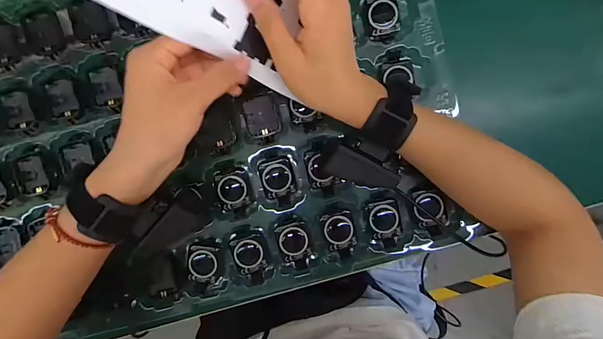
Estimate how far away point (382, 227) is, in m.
0.335
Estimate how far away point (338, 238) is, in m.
0.335
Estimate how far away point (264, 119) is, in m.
0.330
